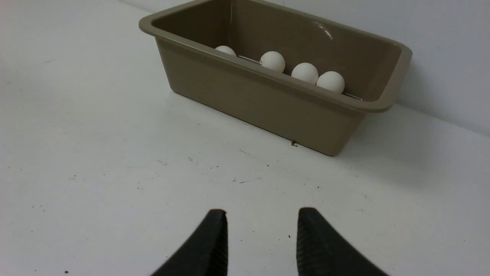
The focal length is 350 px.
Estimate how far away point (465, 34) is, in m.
0.463
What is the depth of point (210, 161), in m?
0.381
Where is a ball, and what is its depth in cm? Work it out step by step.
Location: (305, 72)
Edges: (294, 68), (318, 76)
Span in pixels = sqrt((318 - 294)^2 + (76 - 68)^2) = 25 px
Actual span ≈ 3.6 cm
Distance from the camera = focal length * actual span / span in pixels = 350 * 3.6 / 25 = 50.4 cm
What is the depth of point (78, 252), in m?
0.273
